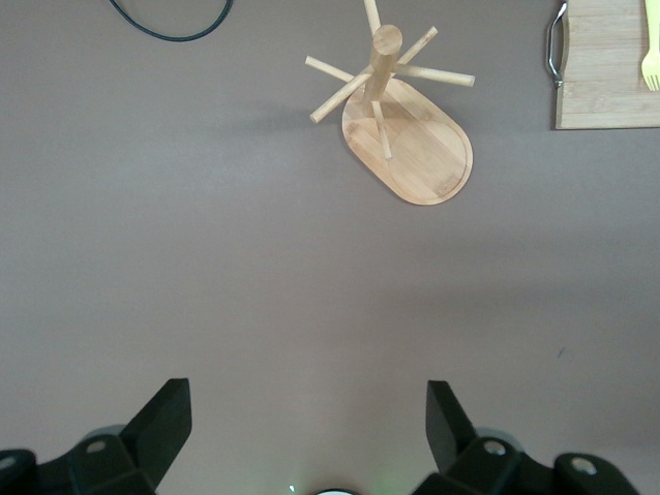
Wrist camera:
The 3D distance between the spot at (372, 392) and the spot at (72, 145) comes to 634 millimetres.
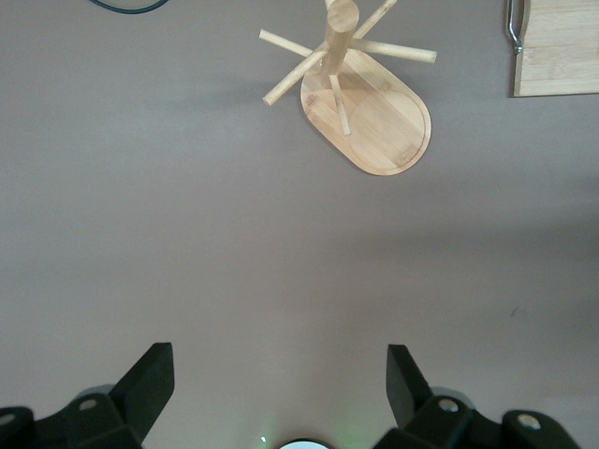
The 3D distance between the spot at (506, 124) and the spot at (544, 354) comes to 415 millimetres.
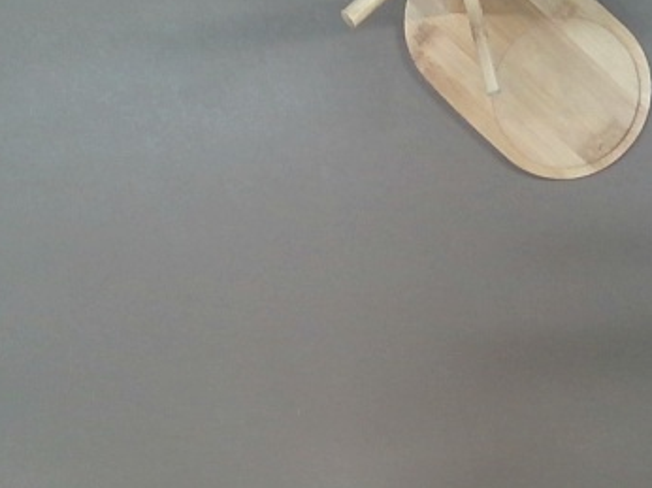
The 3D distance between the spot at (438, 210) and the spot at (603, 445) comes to 260 millimetres.
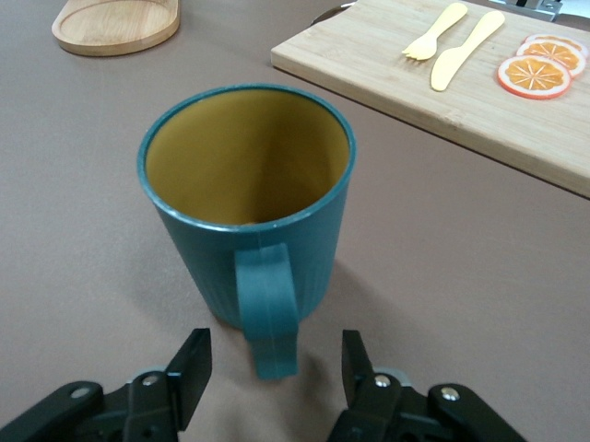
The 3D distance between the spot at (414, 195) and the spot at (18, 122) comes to 333 millimetres.
